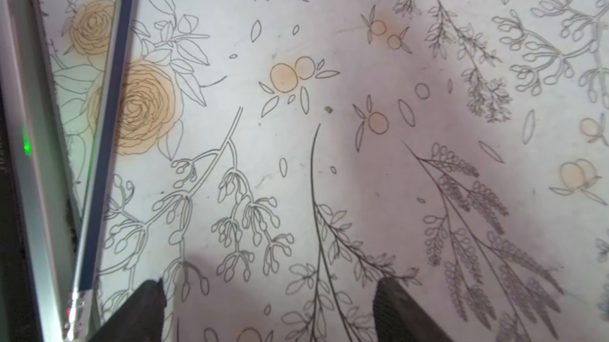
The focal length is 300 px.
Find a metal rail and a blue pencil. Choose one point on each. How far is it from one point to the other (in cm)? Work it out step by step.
Metal rail: at (29, 90), depth ≈ 13.1 cm
Blue pencil: at (107, 98), depth ≈ 12.6 cm
Gap in the image plane ≈ 3.7 cm
Depth gap = 13.1 - 12.6 = 0.5 cm
Total distance = √(gap in the image plane² + depth gap²) = √(3.7² + 0.5²) = 3.7 cm
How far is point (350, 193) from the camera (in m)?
0.115
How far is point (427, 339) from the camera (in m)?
0.069
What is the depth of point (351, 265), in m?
0.109
